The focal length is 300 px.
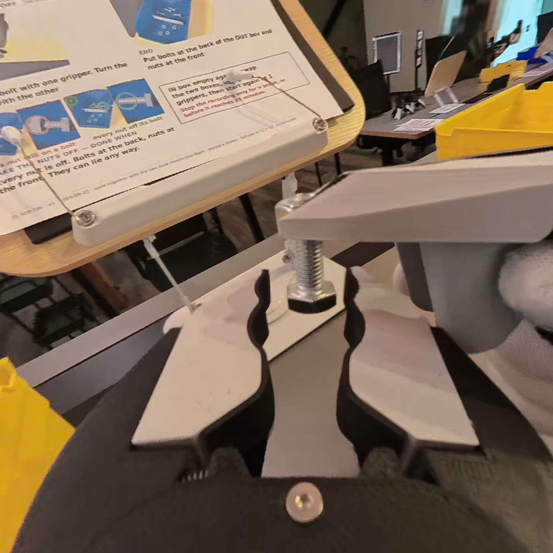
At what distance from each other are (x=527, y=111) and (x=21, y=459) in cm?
73.0

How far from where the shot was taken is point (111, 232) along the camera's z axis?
0.222 m

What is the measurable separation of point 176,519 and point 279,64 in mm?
339

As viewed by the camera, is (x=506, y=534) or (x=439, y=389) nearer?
(x=506, y=534)

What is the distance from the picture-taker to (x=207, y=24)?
0.952 ft

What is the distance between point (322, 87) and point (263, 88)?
56mm

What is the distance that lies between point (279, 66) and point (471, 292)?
29.3cm

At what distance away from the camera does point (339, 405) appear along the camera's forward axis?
2.76 inches

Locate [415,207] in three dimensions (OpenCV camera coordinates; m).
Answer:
(0.033, -0.016, 0.067)

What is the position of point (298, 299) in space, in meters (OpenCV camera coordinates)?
(0.008, 0.008, 0.101)

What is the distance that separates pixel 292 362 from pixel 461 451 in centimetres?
23.9

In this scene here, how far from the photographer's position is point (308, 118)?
275mm

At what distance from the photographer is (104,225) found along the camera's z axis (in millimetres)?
215

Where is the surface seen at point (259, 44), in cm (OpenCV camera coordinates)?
(-1.2, -21.3, 29.5)

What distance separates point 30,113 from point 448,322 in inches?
12.16

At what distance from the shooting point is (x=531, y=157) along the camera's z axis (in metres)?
0.069

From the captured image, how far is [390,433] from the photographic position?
0.194ft

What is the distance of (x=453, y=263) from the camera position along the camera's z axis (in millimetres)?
76

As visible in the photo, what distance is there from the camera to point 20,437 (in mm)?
211
